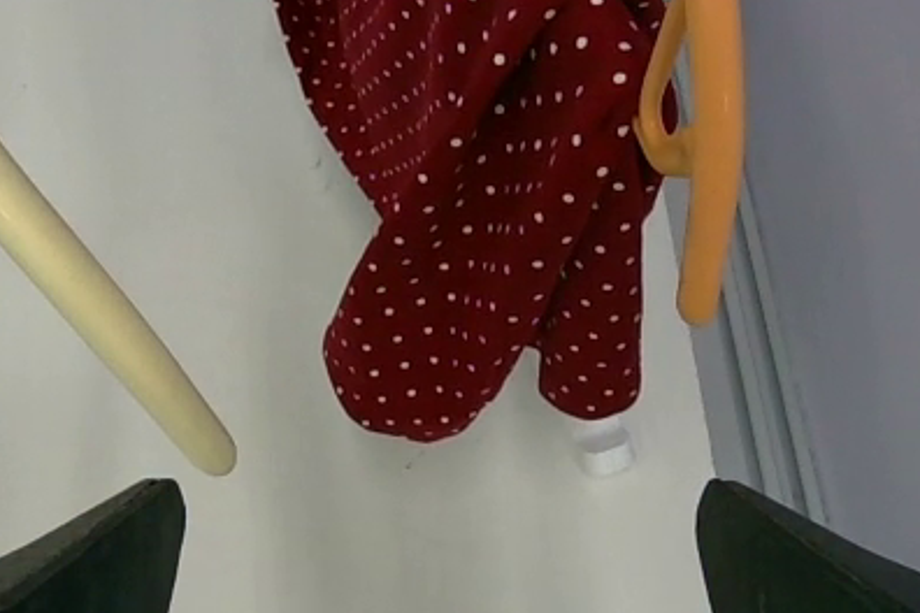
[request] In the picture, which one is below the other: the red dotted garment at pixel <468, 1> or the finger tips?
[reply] the finger tips
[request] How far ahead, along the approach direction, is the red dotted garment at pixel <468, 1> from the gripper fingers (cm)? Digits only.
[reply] 17.7
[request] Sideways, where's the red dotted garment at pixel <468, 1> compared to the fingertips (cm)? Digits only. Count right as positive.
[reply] 0.8
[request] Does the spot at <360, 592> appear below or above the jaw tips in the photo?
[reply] below
